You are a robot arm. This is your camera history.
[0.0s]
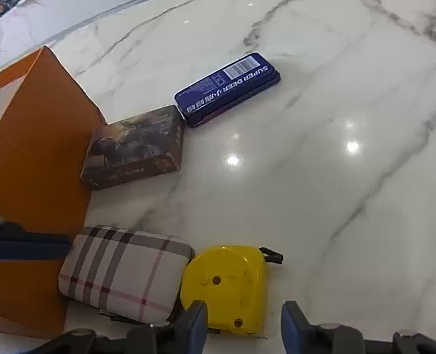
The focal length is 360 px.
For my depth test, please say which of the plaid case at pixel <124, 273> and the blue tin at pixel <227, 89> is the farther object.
Of the two, the plaid case at pixel <124, 273> and the blue tin at pixel <227, 89>, the farther is the blue tin.
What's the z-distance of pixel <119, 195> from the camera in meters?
The scene depth at pixel <119, 195> is 0.295 m.
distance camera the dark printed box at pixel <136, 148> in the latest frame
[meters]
The dark printed box at pixel <136, 148> in the latest frame sits 0.283 m from the camera.
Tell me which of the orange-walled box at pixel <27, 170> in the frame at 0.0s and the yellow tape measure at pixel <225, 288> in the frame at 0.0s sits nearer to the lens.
From the camera's viewpoint, the closer of the orange-walled box at pixel <27, 170> in the frame at 0.0s and the yellow tape measure at pixel <225, 288> in the frame at 0.0s is the yellow tape measure.
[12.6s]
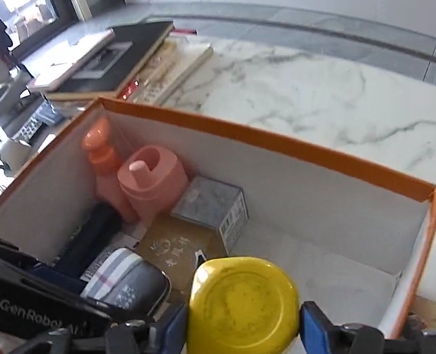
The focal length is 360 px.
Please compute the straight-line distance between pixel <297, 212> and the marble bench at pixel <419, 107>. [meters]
The vector from pixel <297, 212> to the marble bench at pixel <419, 107> has a length of 0.257 m.
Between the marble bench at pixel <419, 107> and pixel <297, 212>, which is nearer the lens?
In the depth comparison of pixel <297, 212> and the marble bench at pixel <419, 107>, the closer one is pixel <297, 212>.
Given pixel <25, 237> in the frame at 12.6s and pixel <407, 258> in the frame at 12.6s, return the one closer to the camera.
From the camera's viewpoint, the closer of pixel <25, 237> in the frame at 12.6s and pixel <407, 258> in the frame at 12.6s is pixel <407, 258> in the frame at 12.6s.
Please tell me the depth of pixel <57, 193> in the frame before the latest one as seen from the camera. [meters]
From where the picture was taken, pixel <57, 193> in the frame before the latest one is about 0.265 m away.
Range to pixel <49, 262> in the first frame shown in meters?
By my estimate, pixel <49, 262> in the first frame shown is 0.240 m from the camera.
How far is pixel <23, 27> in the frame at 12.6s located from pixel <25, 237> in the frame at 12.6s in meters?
Pixel <25, 237> in the frame at 12.6s lies at a distance from pixel <23, 27> in the frame at 12.6s of about 2.903 m.
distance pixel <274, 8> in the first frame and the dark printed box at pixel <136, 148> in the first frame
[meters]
The distance from pixel <274, 8> in the first frame to the dark printed box at pixel <136, 148> in the first frame is 0.244 m.
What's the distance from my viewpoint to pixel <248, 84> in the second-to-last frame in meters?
Relative to the camera, pixel <248, 84> in the second-to-last frame sits at a depth of 0.301 m.
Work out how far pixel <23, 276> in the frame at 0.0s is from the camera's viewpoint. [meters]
The z-distance from the camera to pixel <23, 276> in the frame at 0.0s is 0.214 m.
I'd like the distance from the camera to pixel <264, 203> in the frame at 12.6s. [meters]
The range from the camera to pixel <264, 203> in the frame at 12.6s is 0.292 m.
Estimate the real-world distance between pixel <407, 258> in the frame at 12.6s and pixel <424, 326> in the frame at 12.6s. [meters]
Straight-line distance, pixel <407, 258> in the frame at 12.6s to pixel <424, 326> in the frame at 12.6s: 0.052 m.
